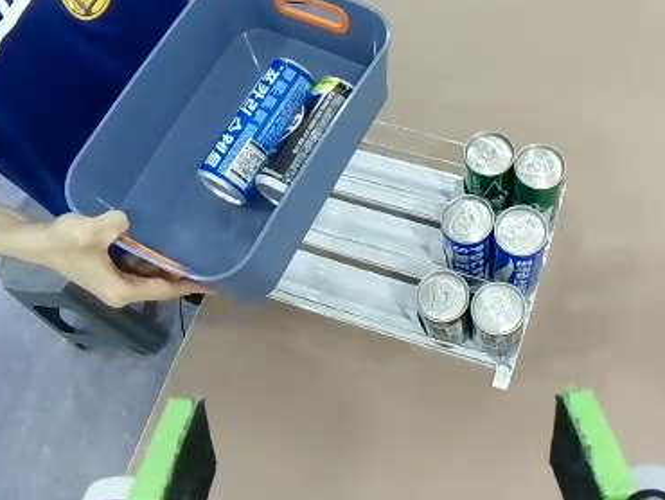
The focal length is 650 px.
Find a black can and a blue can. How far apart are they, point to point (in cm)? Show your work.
Black can: pixel (310, 125), depth ~ 56.5 cm
Blue can: pixel (256, 128), depth ~ 54.9 cm
Gap in the image plane ~ 4.5 cm
Depth gap = 56.5 - 54.9 = 1.6 cm
Total distance = sqrt(gap in the image plane**2 + depth gap**2) = sqrt(4.5**2 + 1.6**2) = 4.8 cm
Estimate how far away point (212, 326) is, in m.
0.758
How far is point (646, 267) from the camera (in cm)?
71.5
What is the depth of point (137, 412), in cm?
163.0
